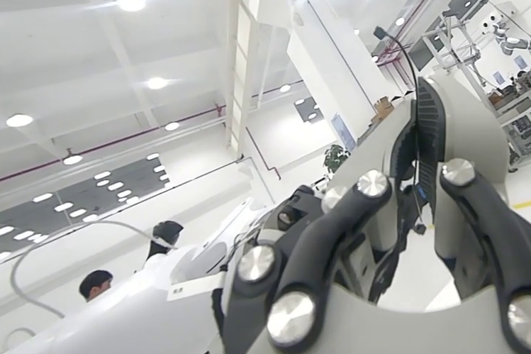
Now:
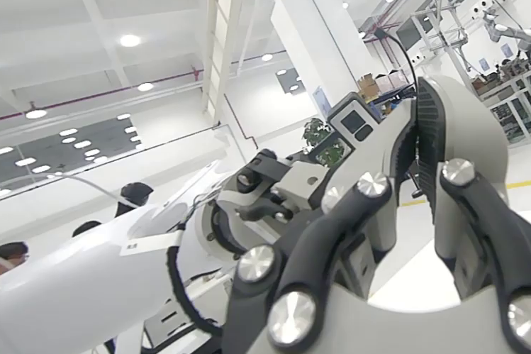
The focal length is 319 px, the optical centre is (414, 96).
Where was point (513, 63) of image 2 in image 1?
[529, 74]
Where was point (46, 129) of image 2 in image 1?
[82, 174]
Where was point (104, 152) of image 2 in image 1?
[135, 193]
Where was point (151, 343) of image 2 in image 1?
out of view
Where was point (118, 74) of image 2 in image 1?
[146, 115]
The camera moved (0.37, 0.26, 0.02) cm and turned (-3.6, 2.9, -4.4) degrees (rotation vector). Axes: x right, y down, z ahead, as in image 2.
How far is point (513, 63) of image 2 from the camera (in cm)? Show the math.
Same point in image 1: (529, 74)
Lens distortion: small
Without the rotation = (529, 74) rotated by (3.6, -2.9, 4.4) degrees = (514, 63)
Disparity in x = 514 - 513 = 1 px, too small to triangulate
Depth ~ 428.8 cm
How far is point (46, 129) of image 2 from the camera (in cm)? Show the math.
Same point in image 1: (82, 174)
Lens distortion: small
Without the rotation = (82, 174) rotated by (3.6, -2.9, 4.4) degrees = (46, 130)
Disparity in y = 130 - 129 = 1 px, too small to triangulate
Depth ~ 501.5 cm
